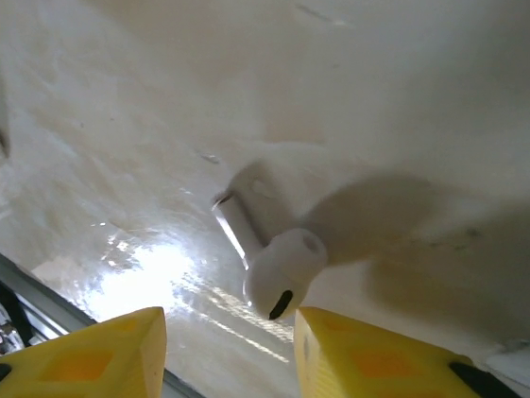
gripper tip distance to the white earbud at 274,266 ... 2 cm.
